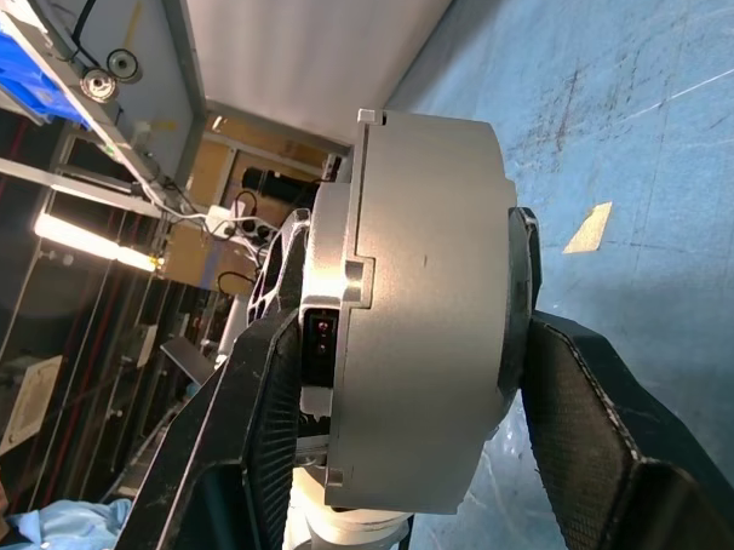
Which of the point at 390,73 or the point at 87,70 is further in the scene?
the point at 390,73

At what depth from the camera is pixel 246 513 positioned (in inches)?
2.55

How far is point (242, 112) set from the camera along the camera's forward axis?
1.09m

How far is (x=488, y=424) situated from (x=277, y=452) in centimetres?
3.8

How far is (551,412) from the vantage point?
0.09 meters

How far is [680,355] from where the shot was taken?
17.0 cm

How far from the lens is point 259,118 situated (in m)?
1.10

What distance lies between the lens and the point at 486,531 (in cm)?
24.6

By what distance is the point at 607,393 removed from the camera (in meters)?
0.07

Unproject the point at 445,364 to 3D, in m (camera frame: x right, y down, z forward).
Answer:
(0.014, 0.016, 0.084)

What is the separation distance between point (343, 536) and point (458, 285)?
0.14 meters

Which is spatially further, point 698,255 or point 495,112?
point 495,112

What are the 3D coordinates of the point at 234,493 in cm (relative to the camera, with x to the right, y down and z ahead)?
(-1.8, 2.9, 6.3)

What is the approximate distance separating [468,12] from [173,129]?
23.12 inches

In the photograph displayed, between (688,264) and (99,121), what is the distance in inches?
23.42

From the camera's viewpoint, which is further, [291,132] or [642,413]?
[291,132]

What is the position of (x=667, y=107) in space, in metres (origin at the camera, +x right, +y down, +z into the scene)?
(0.132, -0.074, 0.212)

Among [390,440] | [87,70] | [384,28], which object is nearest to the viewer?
[390,440]

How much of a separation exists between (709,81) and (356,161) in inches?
7.04

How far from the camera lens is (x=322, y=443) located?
0.14 m

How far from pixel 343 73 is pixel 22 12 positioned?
61.5cm

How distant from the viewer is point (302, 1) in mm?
744

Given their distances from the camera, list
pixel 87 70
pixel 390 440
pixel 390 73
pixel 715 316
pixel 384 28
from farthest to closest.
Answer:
pixel 390 73 > pixel 384 28 > pixel 87 70 > pixel 715 316 > pixel 390 440
